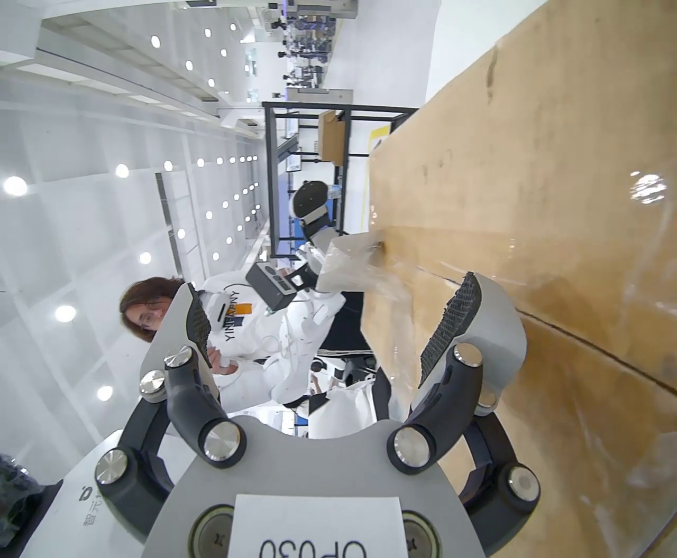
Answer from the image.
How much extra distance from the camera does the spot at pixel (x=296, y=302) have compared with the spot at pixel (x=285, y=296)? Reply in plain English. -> Looks like 151 mm.
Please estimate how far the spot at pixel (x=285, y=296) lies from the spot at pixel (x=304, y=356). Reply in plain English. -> I'd say 269 mm.
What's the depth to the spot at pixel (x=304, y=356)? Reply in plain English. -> The depth is 549 mm.
